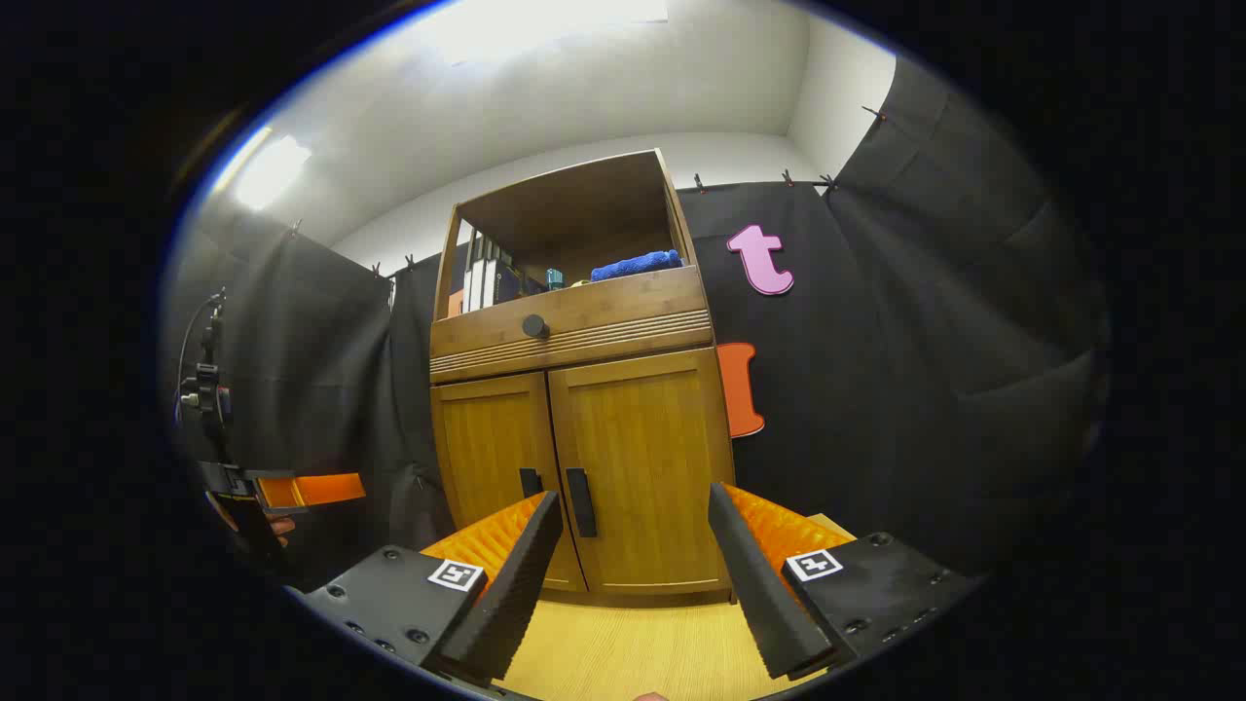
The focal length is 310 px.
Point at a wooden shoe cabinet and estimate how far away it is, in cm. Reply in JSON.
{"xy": [585, 408], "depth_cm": 51.6}
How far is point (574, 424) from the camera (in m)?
0.514
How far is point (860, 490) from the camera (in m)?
0.740
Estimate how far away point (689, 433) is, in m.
0.475
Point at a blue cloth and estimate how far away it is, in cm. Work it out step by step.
Pixel: (637, 264)
Opposite edges: (590, 272), (680, 257)
Size in pixels = √((680 - 590)² + (272 - 257)²) = 91 px
True size ≈ 18.3 cm
Distance = focal length × true size / size in pixels = 310 × 18.3 / 91 = 62.3 cm
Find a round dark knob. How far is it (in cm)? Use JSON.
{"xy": [535, 327], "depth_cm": 52.3}
